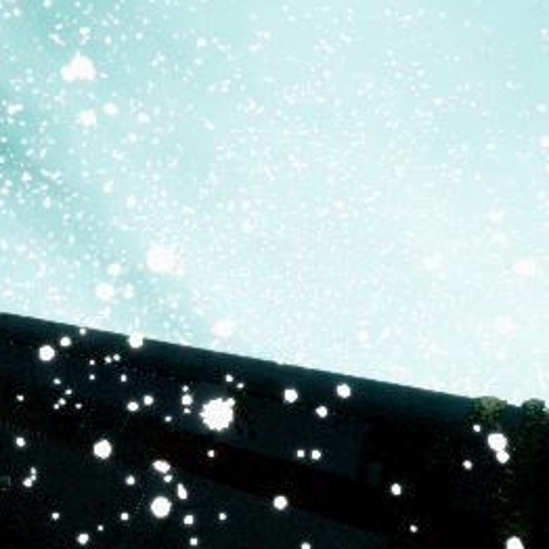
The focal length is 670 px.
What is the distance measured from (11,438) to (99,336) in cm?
410

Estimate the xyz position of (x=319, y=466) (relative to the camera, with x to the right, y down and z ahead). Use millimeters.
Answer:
(1027, 4607, 16038)

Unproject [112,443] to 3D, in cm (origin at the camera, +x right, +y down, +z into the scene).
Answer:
(-470, 490, 1908)

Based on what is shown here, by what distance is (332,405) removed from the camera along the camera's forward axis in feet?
54.7

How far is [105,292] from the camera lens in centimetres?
504

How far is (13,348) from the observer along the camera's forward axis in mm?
23237

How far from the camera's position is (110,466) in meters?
18.4

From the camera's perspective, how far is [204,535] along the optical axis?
1608cm

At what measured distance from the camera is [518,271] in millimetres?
4495

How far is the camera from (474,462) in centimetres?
1472

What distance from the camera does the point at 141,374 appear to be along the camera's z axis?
792 inches

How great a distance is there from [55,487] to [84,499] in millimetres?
1213

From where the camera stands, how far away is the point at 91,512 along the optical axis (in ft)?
58.2

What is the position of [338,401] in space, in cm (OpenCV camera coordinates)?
(153, 319, 1668)
